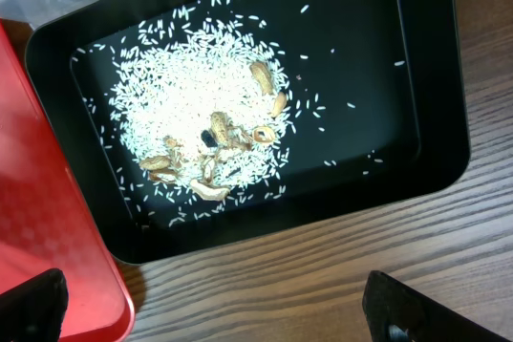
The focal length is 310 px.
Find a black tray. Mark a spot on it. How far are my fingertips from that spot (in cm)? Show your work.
Where the fingertips would meet: at (214, 285), depth ~ 9.5 cm
Black tray: at (433, 143), depth ~ 22.9 cm
Forward = object depth - fingertip depth = 22.9 - 9.5 = 13.4 cm
Right of the fingertips ~ 16.3 cm
Down from the fingertips ~ -5.5 cm
Straight-line distance = sqrt(forward**2 + right**2 + down**2) = sqrt(13.4**2 + 16.3**2 + (-5.5)**2) = 21.8 cm
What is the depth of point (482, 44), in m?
0.216
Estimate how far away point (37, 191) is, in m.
0.281
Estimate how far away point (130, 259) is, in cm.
25.0
